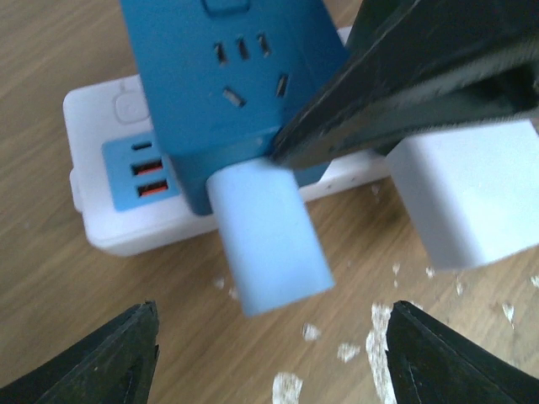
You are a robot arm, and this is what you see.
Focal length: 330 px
Is the pale blue cylindrical plug at (269, 244) too broad to fit between fingers with a 0.04 m opening? Answer in JSON.
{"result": false}
What displacement of the white block-shaped plug at (472, 198), in camera-frame left/right, up/down and forward/back, would make it coincide with the pale blue cylindrical plug at (269, 244)? [meters] Positive means left and down and forward. Answer in JSON.
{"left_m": 0.068, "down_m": 0.013, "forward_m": -0.020}
